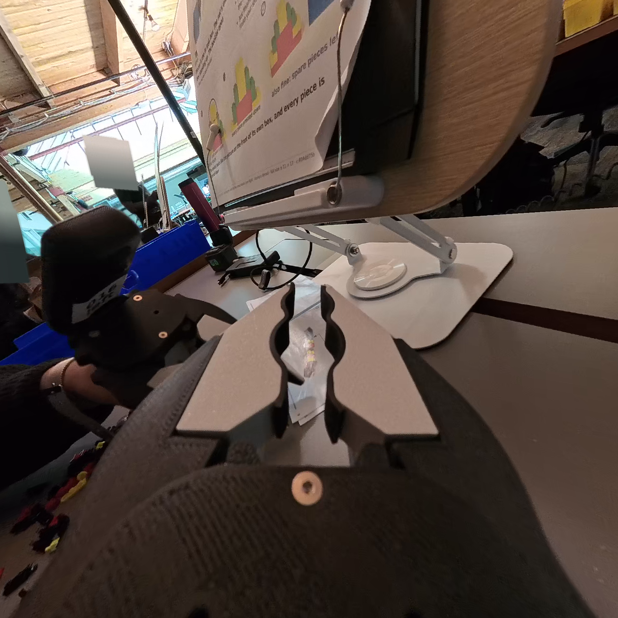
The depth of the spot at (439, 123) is 11 cm.
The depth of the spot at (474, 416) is 7 cm.
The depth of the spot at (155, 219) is 158 cm.
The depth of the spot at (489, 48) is 9 cm.
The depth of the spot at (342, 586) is 4 cm.
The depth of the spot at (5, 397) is 22 cm.
